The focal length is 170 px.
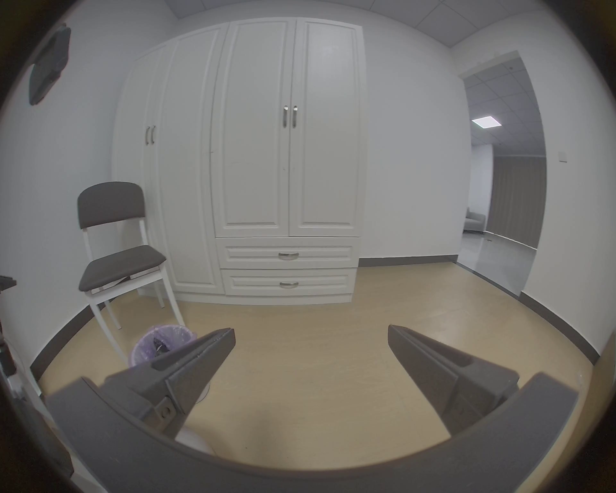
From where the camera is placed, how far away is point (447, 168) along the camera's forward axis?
1.348m

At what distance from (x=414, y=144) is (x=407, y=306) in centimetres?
142.5

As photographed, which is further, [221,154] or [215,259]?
[215,259]

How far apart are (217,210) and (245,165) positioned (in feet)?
0.883

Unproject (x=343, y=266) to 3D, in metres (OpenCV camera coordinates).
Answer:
(0.203, 0.115, 0.946)

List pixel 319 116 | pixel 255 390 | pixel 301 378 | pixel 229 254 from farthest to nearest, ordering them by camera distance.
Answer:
pixel 229 254, pixel 319 116, pixel 301 378, pixel 255 390

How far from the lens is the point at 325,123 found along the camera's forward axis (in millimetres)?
701

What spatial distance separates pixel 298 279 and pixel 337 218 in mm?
406

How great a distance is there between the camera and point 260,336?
0.757 m

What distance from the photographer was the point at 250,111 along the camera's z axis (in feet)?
2.118

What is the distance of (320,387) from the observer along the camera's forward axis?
0.515 meters

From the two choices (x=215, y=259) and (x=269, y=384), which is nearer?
(x=269, y=384)

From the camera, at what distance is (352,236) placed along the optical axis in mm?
895

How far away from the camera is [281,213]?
82.7 centimetres

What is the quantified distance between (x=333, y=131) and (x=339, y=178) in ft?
0.785

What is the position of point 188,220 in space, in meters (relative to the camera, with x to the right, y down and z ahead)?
(-0.653, -0.141, 0.781)

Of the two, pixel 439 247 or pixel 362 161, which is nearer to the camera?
pixel 362 161

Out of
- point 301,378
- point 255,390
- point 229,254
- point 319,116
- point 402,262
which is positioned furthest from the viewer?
point 402,262

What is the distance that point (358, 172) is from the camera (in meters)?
0.792

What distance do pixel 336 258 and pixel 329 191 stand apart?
0.364 m

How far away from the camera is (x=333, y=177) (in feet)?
2.601

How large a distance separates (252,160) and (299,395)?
1.018 m

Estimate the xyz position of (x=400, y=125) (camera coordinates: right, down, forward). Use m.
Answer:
(0.844, -1.109, 1.186)
